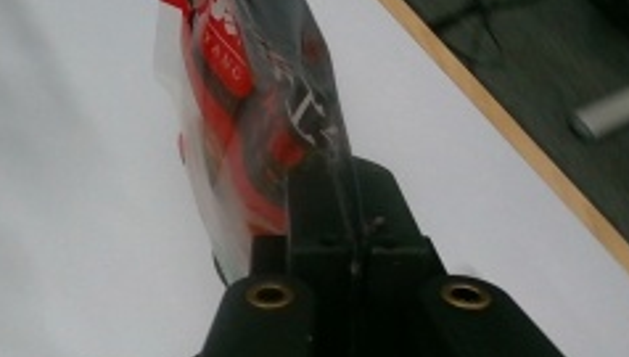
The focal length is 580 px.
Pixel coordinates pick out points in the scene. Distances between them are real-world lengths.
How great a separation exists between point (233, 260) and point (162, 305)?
22.0 cm

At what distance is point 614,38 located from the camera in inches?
68.50

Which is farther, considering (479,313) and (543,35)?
(543,35)

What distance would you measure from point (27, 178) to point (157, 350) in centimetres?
15.0

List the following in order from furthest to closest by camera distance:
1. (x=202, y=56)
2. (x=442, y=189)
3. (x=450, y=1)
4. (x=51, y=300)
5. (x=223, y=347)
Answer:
(x=450, y=1)
(x=442, y=189)
(x=51, y=300)
(x=202, y=56)
(x=223, y=347)

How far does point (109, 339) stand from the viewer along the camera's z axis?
0.336m

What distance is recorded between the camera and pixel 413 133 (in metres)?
0.485

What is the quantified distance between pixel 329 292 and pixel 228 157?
0.063 metres

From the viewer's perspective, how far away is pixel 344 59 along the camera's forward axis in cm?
51.3

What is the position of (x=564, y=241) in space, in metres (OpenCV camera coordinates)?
(0.193, 0.049, 0.460)

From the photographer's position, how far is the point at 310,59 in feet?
0.377

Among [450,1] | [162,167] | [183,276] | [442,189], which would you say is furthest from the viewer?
[450,1]

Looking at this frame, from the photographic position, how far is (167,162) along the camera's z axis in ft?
1.355

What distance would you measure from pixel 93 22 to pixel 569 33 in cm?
156.6

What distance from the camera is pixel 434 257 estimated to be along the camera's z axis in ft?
0.273

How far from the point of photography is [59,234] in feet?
1.192

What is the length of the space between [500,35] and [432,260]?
1.666 metres

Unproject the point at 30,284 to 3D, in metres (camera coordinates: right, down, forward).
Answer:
(-0.175, 0.065, 0.342)

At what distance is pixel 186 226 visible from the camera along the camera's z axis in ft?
1.274

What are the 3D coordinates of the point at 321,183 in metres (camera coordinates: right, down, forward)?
(0.001, 0.001, 0.102)

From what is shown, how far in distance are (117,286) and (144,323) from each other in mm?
30

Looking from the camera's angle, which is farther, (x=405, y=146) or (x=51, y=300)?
(x=405, y=146)
